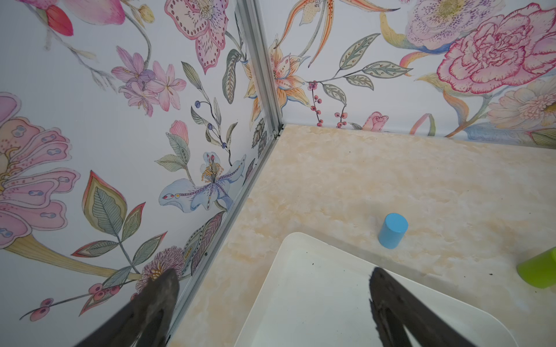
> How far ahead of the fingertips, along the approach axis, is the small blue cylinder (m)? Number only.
0.151
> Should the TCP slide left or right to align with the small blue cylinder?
right
